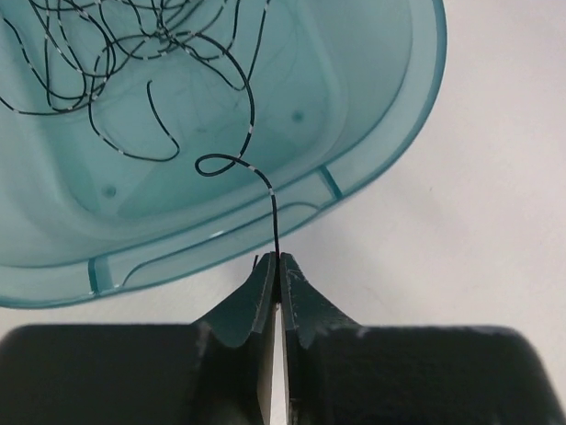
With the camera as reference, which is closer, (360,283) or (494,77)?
(360,283)

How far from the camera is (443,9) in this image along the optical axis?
156mm

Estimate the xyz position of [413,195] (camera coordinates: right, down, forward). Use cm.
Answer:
(8.2, -1.1, 22.8)

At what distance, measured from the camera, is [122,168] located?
0.23m

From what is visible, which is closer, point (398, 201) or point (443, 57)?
point (443, 57)

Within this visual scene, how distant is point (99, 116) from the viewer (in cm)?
22.8

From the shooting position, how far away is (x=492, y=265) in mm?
223

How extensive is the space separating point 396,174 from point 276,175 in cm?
7.7

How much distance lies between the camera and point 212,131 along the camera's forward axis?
0.23 meters

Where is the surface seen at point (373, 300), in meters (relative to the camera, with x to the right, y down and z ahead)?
(0.055, 0.054, 0.219)

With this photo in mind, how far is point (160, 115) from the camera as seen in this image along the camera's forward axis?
0.753 feet

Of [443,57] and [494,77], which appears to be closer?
[443,57]

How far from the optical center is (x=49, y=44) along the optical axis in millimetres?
231

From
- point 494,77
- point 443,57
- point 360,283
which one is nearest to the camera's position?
point 443,57

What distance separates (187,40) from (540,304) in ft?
0.91

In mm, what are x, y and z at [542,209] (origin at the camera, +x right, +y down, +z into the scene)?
(166, -2, 229)

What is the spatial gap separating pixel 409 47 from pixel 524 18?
6.23 inches

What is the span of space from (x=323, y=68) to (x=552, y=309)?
0.21m

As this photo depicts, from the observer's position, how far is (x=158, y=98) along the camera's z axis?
0.755 feet

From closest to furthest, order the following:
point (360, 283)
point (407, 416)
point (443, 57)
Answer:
point (407, 416) < point (443, 57) < point (360, 283)

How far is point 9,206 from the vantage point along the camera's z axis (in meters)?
0.22

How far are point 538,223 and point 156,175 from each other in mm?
244

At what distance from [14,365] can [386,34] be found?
0.18 meters
